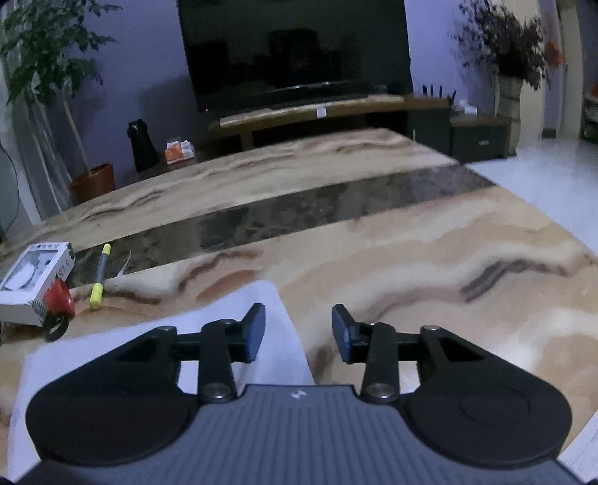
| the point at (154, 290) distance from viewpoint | 9.9 inches |
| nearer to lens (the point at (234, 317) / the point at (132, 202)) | The point at (234, 317) |
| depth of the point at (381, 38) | 41.5 inches |
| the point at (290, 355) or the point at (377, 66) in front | The point at (290, 355) |
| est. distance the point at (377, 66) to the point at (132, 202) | 49.5 inches |
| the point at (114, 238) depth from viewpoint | 14.2 inches |
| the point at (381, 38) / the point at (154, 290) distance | 56.3 inches |
